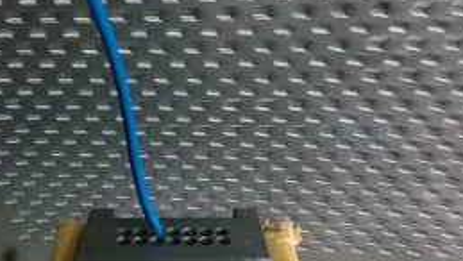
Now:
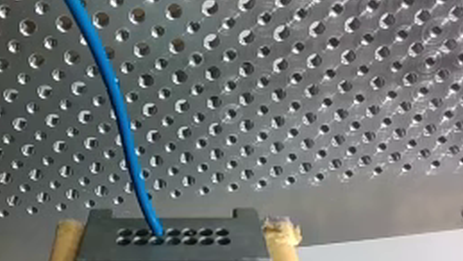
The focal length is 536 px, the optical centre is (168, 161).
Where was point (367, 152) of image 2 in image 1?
out of view
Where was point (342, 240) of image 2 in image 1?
out of view
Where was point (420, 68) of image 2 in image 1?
out of view
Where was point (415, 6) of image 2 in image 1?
out of view
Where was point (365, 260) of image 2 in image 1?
out of view
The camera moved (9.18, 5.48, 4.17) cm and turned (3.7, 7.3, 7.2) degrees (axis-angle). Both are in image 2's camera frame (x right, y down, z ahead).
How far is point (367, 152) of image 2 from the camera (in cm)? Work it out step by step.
Same point in image 1: out of view, so can't triangulate
Estimated depth ≈ 36.1 cm
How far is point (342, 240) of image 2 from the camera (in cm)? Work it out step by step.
Same point in image 1: out of view, so can't triangulate
Estimated depth ≈ 41.1 cm
